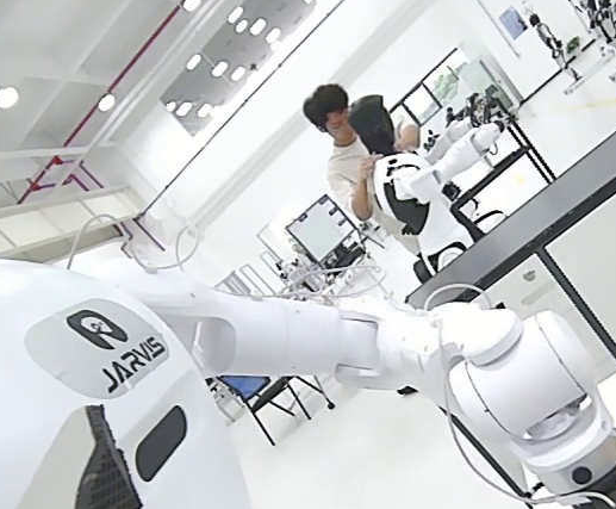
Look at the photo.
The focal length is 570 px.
### Point (56, 132) vs point (608, 247), which is nearer the lens?
1: point (608, 247)
2: point (56, 132)
1: point (608, 247)

### Does point (542, 464) lie beyond 0.7 meters of the camera?
1: Yes
2: No
2: No

### Please compute the straight-line distance between point (609, 212) and point (56, 132).
1: 6.4 meters
2: 3.0 meters
3: 1.4 meters
1: 6.4 meters

### Point (609, 212) is how far from the camera?
1: 1.0 meters
2: 2.3 meters
1: 1.0 meters

### Going by depth from the camera, is point (78, 23) the nearer one relative to point (125, 168)?
1: Yes
2: No
1: Yes

### Range to point (261, 261)?
1: 3.9 meters
2: 5.7 meters
2: 5.7 meters

